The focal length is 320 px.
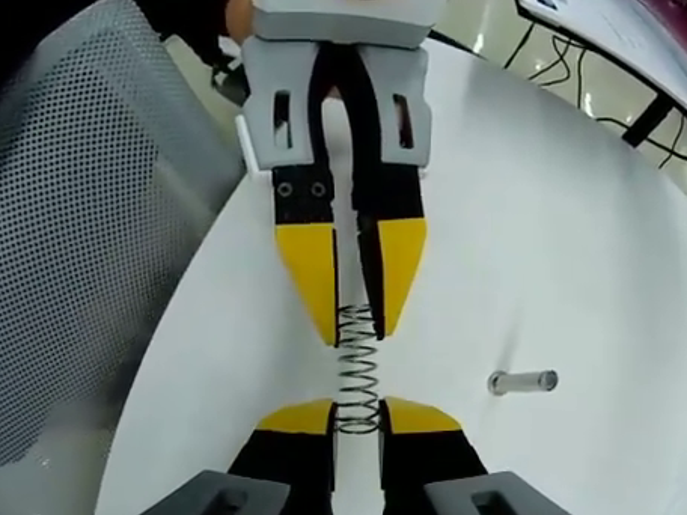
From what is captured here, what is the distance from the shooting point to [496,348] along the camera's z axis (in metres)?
0.192

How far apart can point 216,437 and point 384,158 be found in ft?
0.604

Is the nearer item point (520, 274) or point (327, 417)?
point (327, 417)

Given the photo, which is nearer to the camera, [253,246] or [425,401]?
[425,401]

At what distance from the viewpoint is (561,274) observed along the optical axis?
0.707 ft

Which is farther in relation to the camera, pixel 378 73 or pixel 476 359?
pixel 476 359

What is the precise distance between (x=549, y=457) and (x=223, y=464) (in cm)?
22.5

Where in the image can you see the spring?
(357,368)

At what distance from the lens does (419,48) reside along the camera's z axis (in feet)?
0.412

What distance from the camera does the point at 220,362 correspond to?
18.2 cm

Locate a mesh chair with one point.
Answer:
(50,255)

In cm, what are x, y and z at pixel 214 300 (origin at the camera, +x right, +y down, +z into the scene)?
(-8.5, 2.8, 19.7)

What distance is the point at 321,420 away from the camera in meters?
0.088

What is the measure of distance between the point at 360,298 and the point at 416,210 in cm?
9.3

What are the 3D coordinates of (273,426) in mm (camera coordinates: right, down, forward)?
(-20, 49, 82)

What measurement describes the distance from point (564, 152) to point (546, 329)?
201 mm

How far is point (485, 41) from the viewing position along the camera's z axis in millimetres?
1514

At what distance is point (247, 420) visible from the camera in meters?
0.169

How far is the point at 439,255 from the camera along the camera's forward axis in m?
0.216
